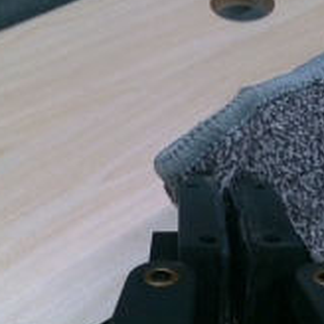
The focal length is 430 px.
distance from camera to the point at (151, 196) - 23.5cm
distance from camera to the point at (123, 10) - 34.7cm
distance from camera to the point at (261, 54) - 30.2cm
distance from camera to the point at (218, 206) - 9.0cm
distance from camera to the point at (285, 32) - 31.6cm
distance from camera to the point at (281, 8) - 33.3cm
